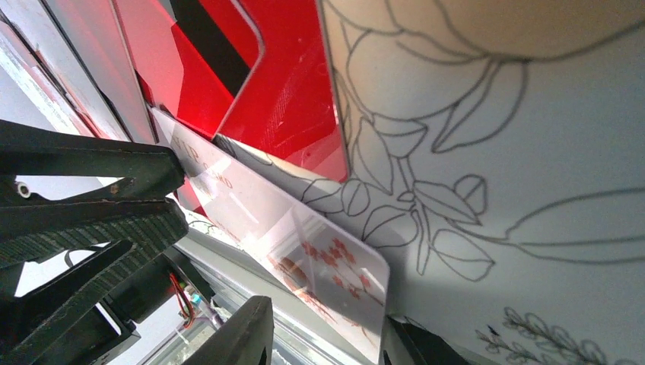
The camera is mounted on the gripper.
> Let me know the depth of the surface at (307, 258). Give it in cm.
8.3 centimeters.
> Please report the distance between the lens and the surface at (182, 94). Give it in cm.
Roughly 7.4 centimeters.
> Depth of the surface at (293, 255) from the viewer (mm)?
89 millimeters or so.
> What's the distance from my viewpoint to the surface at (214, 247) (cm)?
Roughly 19.2 centimeters from the viewpoint.
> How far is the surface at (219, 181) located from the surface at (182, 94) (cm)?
~2.8 centimeters
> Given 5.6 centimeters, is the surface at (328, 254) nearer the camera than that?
No
